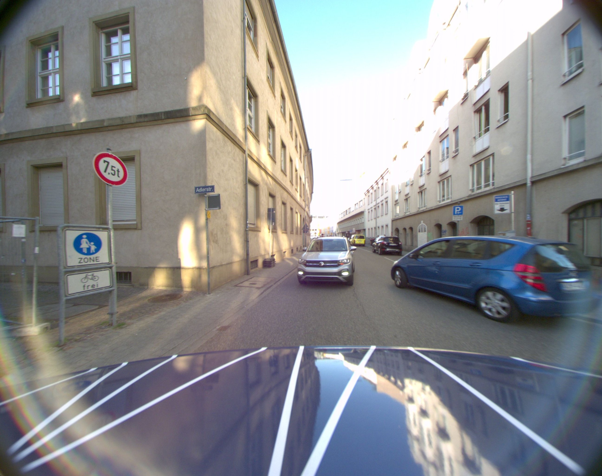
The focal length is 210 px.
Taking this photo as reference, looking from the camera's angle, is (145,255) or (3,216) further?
(3,216)

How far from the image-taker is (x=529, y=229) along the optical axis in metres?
7.67

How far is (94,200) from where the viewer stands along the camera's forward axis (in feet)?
21.7

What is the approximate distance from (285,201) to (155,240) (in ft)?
32.8

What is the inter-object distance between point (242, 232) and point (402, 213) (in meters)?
18.7

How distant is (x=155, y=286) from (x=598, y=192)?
12671 mm

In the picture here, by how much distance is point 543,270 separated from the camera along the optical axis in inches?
127

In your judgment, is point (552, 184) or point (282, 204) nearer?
point (552, 184)

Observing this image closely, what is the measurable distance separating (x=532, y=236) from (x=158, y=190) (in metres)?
12.7

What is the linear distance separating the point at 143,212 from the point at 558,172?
13.0 m

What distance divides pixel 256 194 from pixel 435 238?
1287 cm

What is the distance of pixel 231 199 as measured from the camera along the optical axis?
7.45 m

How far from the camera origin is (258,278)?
864cm

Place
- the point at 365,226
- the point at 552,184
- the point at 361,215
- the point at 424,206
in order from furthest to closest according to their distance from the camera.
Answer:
the point at 361,215 > the point at 365,226 > the point at 424,206 > the point at 552,184

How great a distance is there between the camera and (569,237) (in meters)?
6.60

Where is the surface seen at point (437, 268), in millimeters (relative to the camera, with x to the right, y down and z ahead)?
(3149, 656, 4921)

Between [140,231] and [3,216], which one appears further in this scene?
[3,216]

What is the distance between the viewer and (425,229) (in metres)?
16.6

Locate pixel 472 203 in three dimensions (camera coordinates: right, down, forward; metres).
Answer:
(8.79, -1.90, 10.94)

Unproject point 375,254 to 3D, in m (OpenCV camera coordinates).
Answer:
(7.04, 1.35, 20.27)

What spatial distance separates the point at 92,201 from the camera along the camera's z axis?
660 centimetres

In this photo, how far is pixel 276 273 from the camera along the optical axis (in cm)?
969

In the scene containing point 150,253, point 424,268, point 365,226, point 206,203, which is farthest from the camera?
point 365,226
